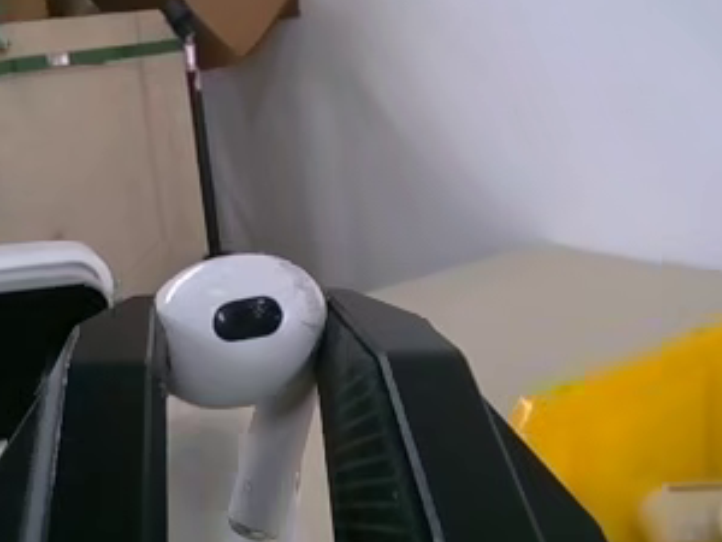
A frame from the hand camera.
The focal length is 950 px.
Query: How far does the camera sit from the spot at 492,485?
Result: Around 2.7 in
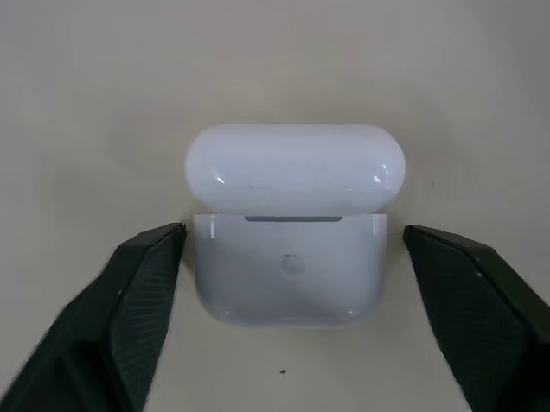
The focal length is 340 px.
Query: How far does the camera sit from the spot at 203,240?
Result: Around 3.5 in
